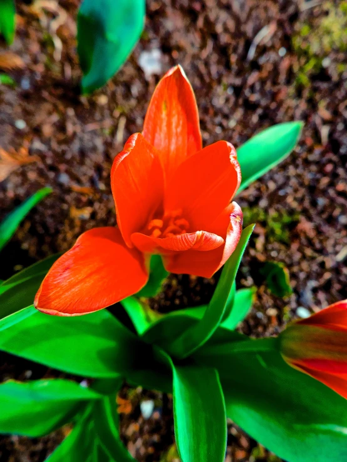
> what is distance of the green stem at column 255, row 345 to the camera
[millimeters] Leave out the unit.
210
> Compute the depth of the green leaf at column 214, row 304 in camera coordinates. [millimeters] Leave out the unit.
203
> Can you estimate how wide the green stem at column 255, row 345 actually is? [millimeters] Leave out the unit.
5
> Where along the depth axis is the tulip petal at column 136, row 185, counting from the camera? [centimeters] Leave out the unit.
19.5
